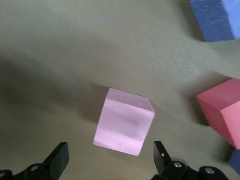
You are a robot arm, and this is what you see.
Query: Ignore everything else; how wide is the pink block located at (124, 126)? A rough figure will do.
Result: 59 mm
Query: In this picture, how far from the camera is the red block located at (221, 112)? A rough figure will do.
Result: 167 mm
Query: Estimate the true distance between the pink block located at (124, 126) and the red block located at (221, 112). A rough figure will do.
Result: 114 mm
